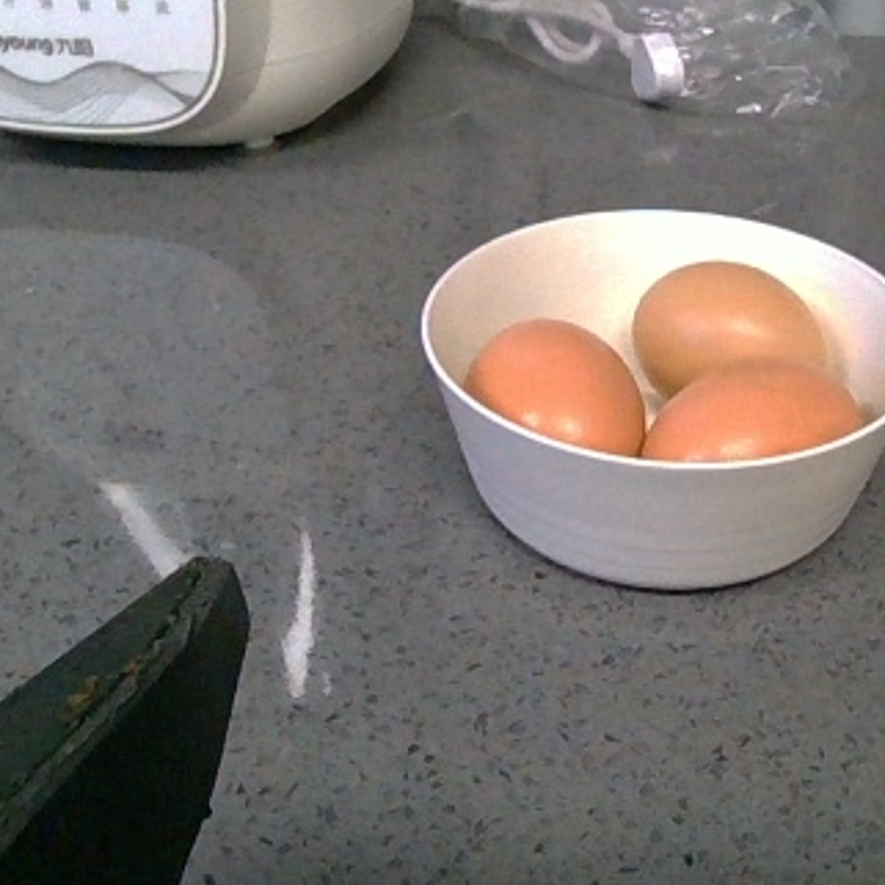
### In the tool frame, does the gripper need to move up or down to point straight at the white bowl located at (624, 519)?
In gripper coordinates, pointing straight at the white bowl located at (624, 519) requires the gripper to move down.

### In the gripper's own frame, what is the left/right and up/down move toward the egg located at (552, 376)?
In the tool frame, pointing the fingers straight at the egg located at (552, 376) calls for a shift of 1.5 centimetres left and 6.1 centimetres down.

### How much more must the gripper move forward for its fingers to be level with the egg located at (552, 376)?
Projected onto the approach axis, the distance from the fingertips to the egg located at (552, 376) comes to 13.7 centimetres.

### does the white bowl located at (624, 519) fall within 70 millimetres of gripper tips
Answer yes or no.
No

